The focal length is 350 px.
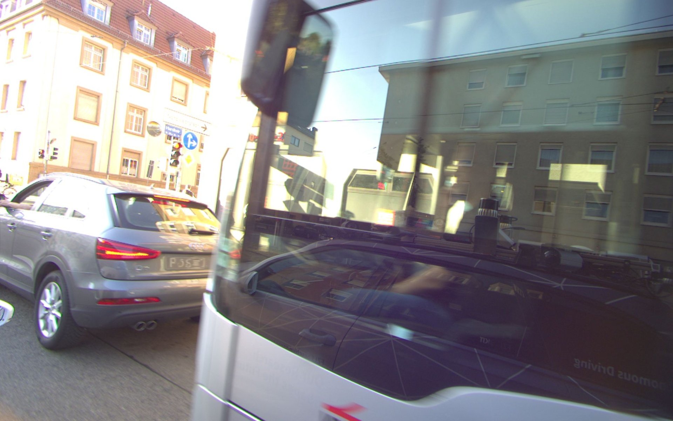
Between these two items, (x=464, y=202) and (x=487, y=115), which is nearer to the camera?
(x=487, y=115)

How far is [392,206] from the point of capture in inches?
47.9

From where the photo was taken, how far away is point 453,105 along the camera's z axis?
114 cm

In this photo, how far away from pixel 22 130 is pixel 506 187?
31.4 meters

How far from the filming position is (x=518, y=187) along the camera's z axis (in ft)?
3.53

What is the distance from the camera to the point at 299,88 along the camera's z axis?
141cm

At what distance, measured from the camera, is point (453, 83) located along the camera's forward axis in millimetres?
1133

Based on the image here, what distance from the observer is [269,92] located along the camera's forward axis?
136 cm

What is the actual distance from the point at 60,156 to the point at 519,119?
1177 inches

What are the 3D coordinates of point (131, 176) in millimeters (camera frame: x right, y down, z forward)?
(-16536, -3329, 27756)

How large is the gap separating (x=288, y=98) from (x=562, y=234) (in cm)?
109

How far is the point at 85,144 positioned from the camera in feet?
81.4

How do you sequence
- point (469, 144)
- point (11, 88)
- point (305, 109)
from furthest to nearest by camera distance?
point (11, 88) → point (305, 109) → point (469, 144)

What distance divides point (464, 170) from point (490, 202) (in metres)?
0.14

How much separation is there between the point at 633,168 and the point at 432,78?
0.65 m

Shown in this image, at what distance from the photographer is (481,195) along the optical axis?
1.21 m

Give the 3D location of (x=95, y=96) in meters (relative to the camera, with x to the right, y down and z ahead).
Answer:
(-17.53, -8.54, 24.95)

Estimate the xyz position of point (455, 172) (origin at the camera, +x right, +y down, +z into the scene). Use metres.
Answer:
(0.44, -0.17, 1.31)

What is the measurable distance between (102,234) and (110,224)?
4.8 inches

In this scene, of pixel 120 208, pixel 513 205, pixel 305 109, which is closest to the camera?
pixel 513 205

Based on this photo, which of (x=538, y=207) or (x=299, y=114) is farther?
(x=299, y=114)

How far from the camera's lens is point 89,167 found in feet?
82.6

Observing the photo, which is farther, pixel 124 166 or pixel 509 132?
pixel 124 166
